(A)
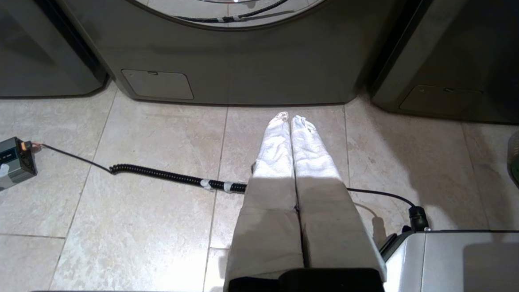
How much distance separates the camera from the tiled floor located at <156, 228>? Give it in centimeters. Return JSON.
{"value_cm": 69.9}
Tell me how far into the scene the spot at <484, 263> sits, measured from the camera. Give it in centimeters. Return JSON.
{"value_cm": 43.1}
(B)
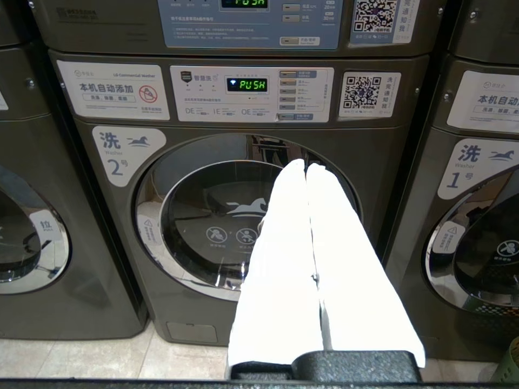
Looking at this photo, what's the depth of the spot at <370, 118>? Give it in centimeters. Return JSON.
{"value_cm": 66.7}
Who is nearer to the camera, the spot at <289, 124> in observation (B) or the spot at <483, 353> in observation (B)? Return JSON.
{"value": "spot at <289, 124> in observation (B)"}
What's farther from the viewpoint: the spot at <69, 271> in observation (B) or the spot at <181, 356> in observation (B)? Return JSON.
{"value": "spot at <181, 356> in observation (B)"}
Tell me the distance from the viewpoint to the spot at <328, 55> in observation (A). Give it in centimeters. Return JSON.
{"value_cm": 64.1}
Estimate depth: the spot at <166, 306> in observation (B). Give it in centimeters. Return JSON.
{"value_cm": 109.4}
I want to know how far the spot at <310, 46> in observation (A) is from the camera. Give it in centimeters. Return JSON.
{"value_cm": 61.7}
